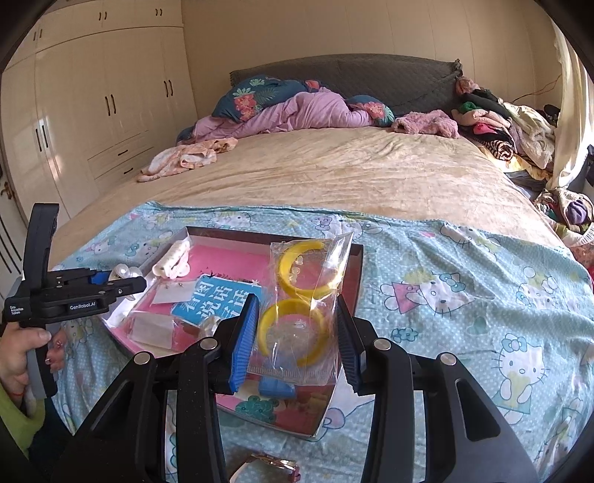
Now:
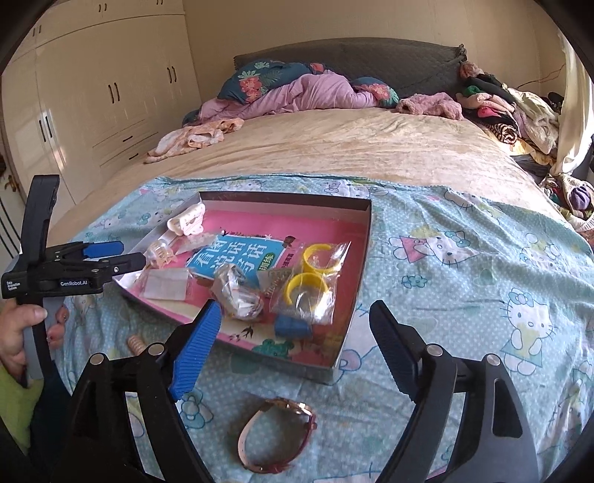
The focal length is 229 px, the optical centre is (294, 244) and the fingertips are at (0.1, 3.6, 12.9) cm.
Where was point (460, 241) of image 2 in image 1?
[455, 285]
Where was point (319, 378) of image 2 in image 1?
[303, 434]
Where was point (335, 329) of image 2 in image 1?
[320, 389]
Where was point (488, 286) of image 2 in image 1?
[481, 335]
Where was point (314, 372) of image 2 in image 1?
[298, 428]
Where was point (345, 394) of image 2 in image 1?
[328, 449]
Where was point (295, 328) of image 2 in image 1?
[279, 390]
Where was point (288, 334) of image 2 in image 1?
[272, 395]
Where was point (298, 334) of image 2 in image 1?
[282, 396]
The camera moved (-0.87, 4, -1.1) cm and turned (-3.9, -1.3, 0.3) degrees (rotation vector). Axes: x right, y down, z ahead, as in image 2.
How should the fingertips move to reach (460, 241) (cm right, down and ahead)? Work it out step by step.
Same point in image 1: (455, 285)
Lens distortion: too large to triangulate
Depth by eye ≈ 25.2 cm
Right of the camera ≈ 22.7 cm
Down from the camera ≈ -0.3 cm
Offset = (right, down, depth) − fingertips = (22.7, -0.3, 25.2) − (0.1, 3.6, 12.9) = (22.6, -3.9, 12.3) cm
Between the fingers? no
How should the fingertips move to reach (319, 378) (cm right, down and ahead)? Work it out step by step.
Same point in image 1: (303, 434)
Lens distortion: too large to triangulate
Depth by eye ≈ 15.2 cm
Right of the camera ≈ 1.9 cm
Down from the camera ≈ 10.3 cm
Offset = (right, down, depth) − fingertips = (1.9, 10.3, 15.2) − (0.1, 3.6, 12.9) = (1.8, 6.7, 2.3) cm
Between the fingers? no
